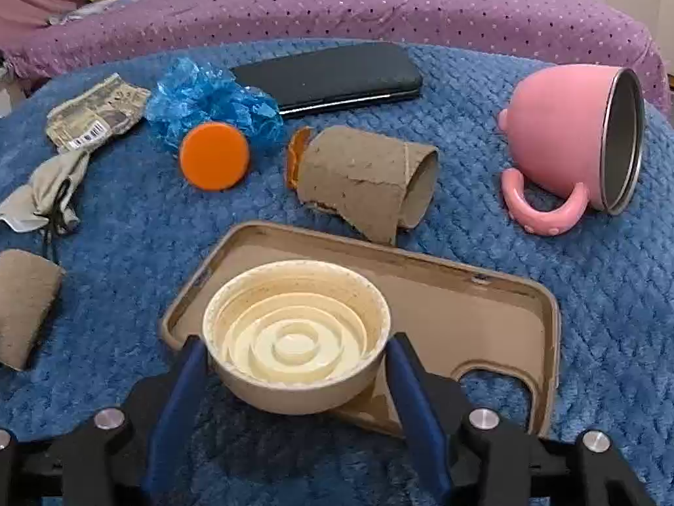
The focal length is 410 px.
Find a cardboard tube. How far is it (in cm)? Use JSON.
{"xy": [371, 179], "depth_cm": 16.8}
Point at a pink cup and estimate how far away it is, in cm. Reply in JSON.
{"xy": [572, 123], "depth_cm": 15.0}
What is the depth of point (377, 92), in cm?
27.3
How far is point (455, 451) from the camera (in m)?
0.07
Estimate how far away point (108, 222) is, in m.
0.22
